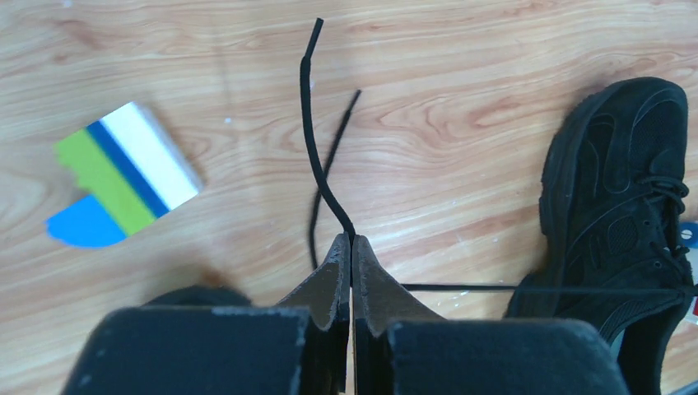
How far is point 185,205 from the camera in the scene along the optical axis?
24.8 cm

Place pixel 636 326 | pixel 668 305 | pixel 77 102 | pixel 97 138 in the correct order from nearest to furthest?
pixel 97 138, pixel 77 102, pixel 668 305, pixel 636 326

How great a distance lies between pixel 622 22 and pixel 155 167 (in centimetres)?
40.8

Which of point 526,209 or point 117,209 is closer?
point 117,209

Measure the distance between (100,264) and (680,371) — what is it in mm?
599

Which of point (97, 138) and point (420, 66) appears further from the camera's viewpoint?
point (420, 66)

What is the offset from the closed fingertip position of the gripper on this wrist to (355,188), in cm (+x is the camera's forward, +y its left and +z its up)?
(12.9, -0.2, 2.7)

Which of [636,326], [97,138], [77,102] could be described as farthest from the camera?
[636,326]

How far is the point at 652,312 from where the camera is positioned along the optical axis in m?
0.244

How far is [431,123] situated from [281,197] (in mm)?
133

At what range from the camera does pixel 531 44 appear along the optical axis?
11.88 inches

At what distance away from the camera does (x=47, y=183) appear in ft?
0.734

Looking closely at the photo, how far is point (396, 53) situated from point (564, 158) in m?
0.172

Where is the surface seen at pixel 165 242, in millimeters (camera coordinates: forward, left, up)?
(247, 132, -29)

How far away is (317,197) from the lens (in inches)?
10.62

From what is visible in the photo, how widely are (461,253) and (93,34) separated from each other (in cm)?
31.1

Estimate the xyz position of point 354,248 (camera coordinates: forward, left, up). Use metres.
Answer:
(0.124, 0.000, -0.017)

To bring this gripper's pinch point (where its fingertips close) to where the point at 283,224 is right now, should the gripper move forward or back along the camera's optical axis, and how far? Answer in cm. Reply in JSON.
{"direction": "forward", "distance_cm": 11.8}

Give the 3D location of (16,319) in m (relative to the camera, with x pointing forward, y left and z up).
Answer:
(0.230, 0.221, -0.077)

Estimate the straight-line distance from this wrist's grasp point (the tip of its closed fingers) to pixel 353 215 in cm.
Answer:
13.2

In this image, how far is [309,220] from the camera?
10.70 inches

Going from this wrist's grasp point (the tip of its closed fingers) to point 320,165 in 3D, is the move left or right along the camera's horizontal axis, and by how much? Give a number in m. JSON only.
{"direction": "left", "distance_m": 0.024}

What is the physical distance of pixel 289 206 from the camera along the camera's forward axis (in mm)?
267

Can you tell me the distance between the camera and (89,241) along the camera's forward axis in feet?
0.680

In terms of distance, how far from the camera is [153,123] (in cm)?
21.7

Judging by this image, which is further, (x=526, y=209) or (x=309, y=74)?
(x=526, y=209)

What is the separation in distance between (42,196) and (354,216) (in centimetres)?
20.7
